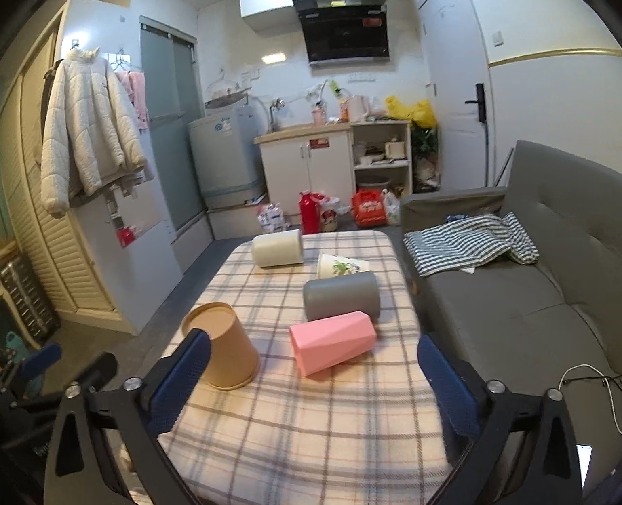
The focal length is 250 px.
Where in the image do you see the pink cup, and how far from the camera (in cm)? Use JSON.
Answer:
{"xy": [334, 346], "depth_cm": 26.2}

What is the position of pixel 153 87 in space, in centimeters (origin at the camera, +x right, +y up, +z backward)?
(-114.0, 120.6, -123.3)

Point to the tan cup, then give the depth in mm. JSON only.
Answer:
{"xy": [222, 344], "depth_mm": 249}

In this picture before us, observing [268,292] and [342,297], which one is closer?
[342,297]

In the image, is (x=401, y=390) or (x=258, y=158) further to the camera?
(x=258, y=158)

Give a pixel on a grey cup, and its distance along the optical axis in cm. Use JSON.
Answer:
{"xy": [342, 296], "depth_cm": 32.2}

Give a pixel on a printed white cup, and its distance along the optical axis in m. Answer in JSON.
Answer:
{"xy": [342, 266], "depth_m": 0.388}

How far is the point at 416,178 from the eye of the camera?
6.650ft

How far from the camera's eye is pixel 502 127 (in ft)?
2.945

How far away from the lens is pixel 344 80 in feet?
6.012

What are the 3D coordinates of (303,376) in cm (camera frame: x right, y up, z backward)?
(-1.0, -15.3, -28.2)

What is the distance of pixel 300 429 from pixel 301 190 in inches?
73.59

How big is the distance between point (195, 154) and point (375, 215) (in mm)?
1526

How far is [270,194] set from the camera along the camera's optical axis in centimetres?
200.0

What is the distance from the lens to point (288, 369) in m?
0.295

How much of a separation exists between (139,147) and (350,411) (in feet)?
4.063

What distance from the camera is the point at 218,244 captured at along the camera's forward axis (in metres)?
2.020

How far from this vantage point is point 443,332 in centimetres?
60.3

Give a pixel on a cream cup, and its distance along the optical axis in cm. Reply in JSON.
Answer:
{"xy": [278, 247], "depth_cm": 49.5}

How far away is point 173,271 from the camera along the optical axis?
1.507 meters

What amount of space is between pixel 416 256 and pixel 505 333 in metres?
0.429

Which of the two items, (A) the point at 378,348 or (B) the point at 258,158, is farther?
(B) the point at 258,158
